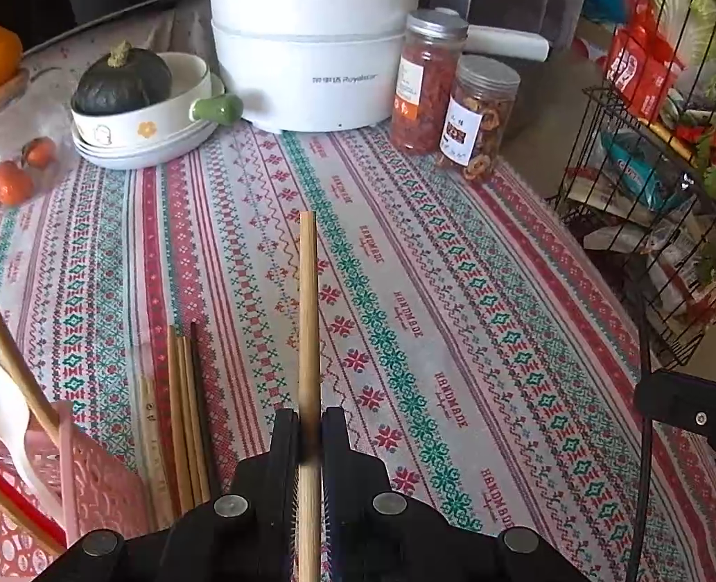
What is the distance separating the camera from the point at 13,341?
105 mm

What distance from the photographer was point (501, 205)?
1.314 ft

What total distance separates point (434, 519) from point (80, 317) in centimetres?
30.4

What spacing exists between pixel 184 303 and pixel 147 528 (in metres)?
0.163

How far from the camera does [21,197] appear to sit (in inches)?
13.40

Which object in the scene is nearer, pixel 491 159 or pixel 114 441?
pixel 114 441

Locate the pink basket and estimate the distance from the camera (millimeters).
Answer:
[102, 490], 152 millimeters

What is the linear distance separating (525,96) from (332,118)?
827 millimetres

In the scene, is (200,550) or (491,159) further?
(491,159)

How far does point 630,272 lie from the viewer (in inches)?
19.10

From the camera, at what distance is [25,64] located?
369mm

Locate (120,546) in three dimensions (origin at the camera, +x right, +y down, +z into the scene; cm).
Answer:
(-4.2, 4.6, 5.7)

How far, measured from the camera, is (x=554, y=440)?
0.253m

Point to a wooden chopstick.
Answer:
[308,331]

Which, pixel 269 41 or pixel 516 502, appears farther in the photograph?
pixel 269 41

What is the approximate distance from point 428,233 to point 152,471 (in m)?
0.283

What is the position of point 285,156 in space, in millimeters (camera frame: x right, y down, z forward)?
(-72, -137, 413)

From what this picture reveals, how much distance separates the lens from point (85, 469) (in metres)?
0.142

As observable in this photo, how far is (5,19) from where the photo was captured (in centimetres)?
29.7
